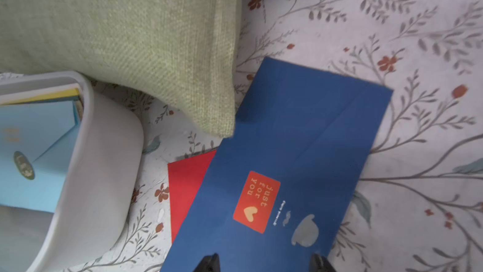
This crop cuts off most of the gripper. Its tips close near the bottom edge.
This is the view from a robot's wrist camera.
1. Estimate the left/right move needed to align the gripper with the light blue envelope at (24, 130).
0.218m to the left
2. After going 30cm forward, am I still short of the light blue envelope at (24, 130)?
no
